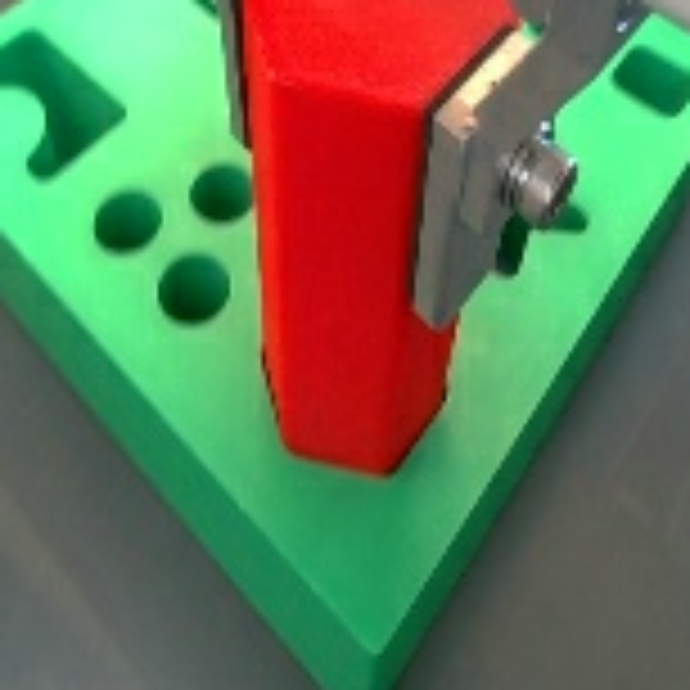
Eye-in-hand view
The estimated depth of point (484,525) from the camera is 22 centimeters.
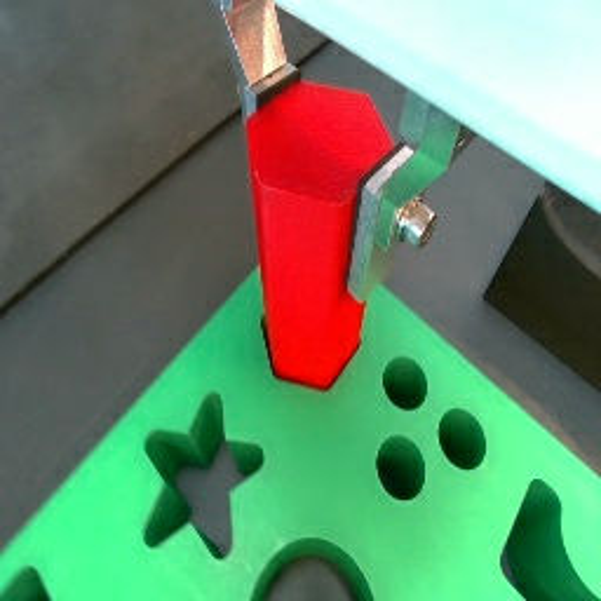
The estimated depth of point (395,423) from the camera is 17 centimeters.
